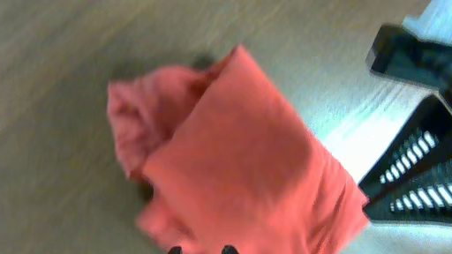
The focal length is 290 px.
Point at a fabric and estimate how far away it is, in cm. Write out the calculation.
Location: (256, 192)
Edges: (158, 244), (303, 123)
Size in the image = sqrt((303 - 158)^2 + (244 - 123)^2) = 189 px
Physical size: about 18.7 cm
Depth = focal length * physical size / size in the image = 290 * 18.7 / 189 = 28.7 cm
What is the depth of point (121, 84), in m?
0.284
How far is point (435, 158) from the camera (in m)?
0.162
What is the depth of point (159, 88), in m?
0.282
